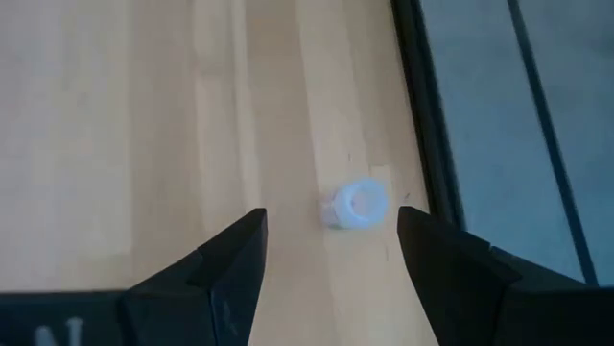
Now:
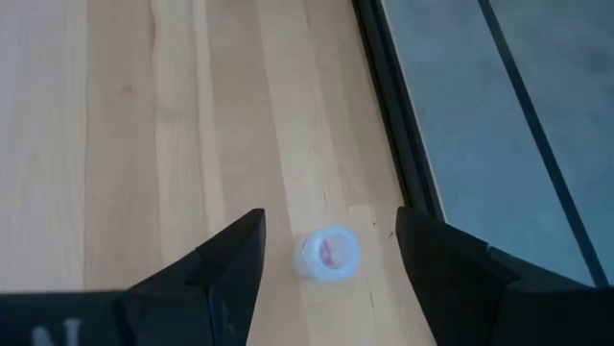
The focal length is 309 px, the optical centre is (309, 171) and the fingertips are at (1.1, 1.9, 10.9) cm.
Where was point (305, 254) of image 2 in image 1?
[330, 204]
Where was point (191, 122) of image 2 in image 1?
[227, 76]
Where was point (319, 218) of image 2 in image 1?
[345, 174]
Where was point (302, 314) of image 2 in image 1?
[324, 260]
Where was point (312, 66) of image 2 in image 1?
[344, 33]
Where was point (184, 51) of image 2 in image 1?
[221, 7]
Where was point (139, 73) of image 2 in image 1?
[179, 26]
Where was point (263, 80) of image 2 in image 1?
[296, 41]
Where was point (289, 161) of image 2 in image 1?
[318, 123]
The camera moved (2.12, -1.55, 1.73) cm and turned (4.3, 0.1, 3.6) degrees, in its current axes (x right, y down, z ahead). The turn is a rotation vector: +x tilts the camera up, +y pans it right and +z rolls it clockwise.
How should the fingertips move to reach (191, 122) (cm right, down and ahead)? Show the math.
Same point in image 1: (227, 76)
Lens distortion: small
Corrected for the turn = (227, 76) rotated by (-4.3, -0.1, -3.6) degrees = (223, 106)
Disparity in x = 223 - 191 = 32 px
Pixels from centre = 223 - 309 = -86 px
Depth = (focal length * move right - pixels from centre * move ahead) / disparity = (309 * 2.12 - (-86) * 1.73) / 32 = (655.08 - (-148.78)) / 32 = 803.86 / 32 = 25.1 cm
Right of the camera = (x - centre x) * depth / focal length = (191 - 309) * 25.1 / 309 = -9.6 cm
Down from the camera = (y - centre y) * depth / focal length = (122 - 171) * 25.1 / 309 = -4.0 cm
From the fingertips = (right, down, depth) - fingertips = (-9.6, -4.0, 25.1) - (1.1, 1.9, 10.9) = (-10.7, -5.9, 14.2) cm
Between the fingers? no
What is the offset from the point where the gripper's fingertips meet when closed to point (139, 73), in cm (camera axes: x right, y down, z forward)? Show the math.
Same point in image 1: (179, 26)
Lens distortion: small
Corrected for the turn = (179, 26) rotated by (-4.3, -0.1, -3.6) degrees = (174, 61)
Disparity in x = 174 - 139 = 35 px
Pixels from centre = 174 - 309 = -135 px
Depth = (focal length * move right - pixels from centre * move ahead) / disparity = (309 * 2.12 - (-135) * 1.73) / 35 = (655.08 - (-233.55)) / 35 = 888.63 / 35 = 25.4 cm
Right of the camera ≈ -14.2 cm
Down from the camera ≈ -8.2 cm
From the fingertips = (right, down, depth) - fingertips = (-14.2, -8.2, 25.4) - (1.1, 1.9, 10.9) = (-15.3, -10.1, 14.5) cm
Between the fingers? no
